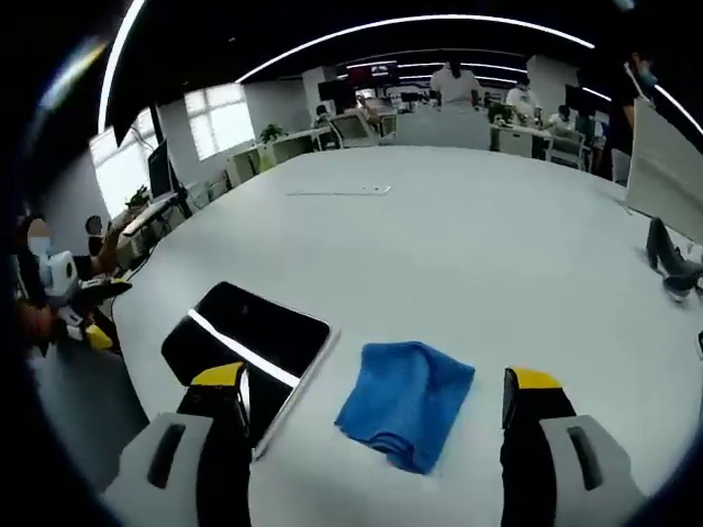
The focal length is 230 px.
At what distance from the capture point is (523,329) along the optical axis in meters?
0.191

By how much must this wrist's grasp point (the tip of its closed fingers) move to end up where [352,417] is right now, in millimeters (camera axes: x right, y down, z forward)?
(-20, 62, 24)

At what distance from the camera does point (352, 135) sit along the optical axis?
189.5 cm

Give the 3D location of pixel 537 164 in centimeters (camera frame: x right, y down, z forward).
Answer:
(71.0, -41.9, 67.4)

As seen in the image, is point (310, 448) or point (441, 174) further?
point (441, 174)

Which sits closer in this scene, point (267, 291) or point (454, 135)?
point (267, 291)

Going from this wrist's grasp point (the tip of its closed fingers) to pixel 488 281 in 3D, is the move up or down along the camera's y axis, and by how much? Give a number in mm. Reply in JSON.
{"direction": "up", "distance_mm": 37}

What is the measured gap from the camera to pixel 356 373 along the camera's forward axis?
19.0 centimetres

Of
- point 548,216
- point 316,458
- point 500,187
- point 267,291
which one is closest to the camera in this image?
point 316,458

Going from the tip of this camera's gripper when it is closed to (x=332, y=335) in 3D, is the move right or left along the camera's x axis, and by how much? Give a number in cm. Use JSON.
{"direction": "left", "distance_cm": 4.2}

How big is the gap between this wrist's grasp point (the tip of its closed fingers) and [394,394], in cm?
5.2

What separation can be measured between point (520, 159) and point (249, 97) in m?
5.188

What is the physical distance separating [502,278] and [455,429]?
191mm

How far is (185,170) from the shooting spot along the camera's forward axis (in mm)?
3088

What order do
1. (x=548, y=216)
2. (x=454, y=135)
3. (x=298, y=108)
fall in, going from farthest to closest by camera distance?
(x=298, y=108) → (x=454, y=135) → (x=548, y=216)

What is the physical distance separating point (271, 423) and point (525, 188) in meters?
0.687

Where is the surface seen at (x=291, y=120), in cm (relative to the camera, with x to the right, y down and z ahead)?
(-166.4, -341.5, 441.7)

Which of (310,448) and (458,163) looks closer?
(310,448)

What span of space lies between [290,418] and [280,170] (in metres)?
1.049

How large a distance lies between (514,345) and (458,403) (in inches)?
3.36

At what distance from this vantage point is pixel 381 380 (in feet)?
0.558

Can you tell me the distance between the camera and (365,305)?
25.4cm

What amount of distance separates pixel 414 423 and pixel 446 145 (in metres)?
1.119

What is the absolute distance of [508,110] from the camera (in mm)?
2072

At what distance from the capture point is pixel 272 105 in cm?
395.8

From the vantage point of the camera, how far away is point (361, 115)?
1.723 meters

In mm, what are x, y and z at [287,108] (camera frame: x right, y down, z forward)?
(-1756, -3674, 4223)
